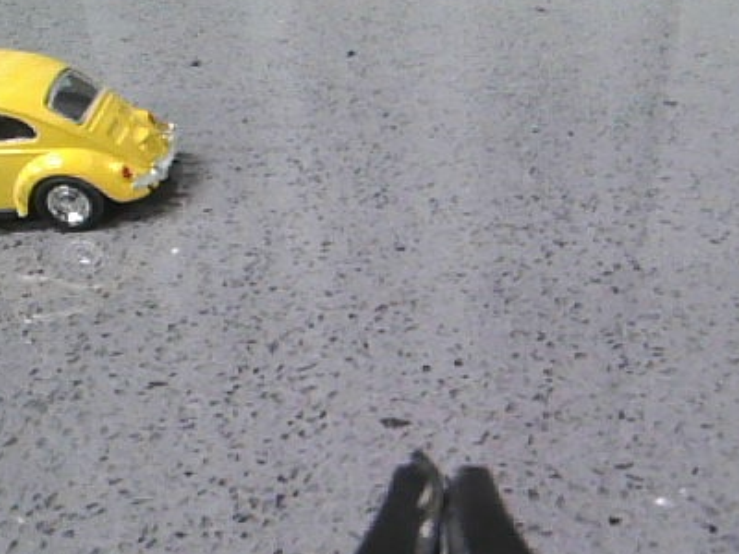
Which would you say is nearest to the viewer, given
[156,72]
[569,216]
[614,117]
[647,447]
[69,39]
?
[647,447]

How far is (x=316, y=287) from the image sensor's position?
0.234 metres

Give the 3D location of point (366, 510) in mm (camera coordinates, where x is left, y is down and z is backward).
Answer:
(0, 45, -174)

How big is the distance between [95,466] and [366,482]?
56 mm

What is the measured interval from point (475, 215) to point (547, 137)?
5.5 cm

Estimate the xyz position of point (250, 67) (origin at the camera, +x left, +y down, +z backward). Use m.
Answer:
(0.046, -0.081, -0.355)

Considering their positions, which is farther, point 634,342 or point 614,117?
point 614,117

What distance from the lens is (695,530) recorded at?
16.4 cm

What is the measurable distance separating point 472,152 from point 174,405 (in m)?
0.134

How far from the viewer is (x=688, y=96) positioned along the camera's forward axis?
31.4 cm

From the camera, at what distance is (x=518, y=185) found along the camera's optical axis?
0.270 meters

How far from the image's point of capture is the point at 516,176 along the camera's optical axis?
0.901 ft

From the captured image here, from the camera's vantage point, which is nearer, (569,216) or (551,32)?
(569,216)

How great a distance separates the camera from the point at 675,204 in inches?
10.10

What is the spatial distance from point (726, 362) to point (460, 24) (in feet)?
0.745

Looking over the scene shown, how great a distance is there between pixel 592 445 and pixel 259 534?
0.225ft

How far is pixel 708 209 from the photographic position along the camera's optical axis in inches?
9.95

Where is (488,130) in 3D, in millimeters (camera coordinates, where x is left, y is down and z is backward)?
(-40, -49, -301)

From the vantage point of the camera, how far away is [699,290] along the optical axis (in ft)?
0.730

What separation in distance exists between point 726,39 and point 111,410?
0.919 feet

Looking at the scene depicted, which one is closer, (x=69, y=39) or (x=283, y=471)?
(x=283, y=471)

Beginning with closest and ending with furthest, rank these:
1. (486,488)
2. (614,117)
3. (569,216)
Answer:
(486,488)
(569,216)
(614,117)

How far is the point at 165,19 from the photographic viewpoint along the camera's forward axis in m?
0.404
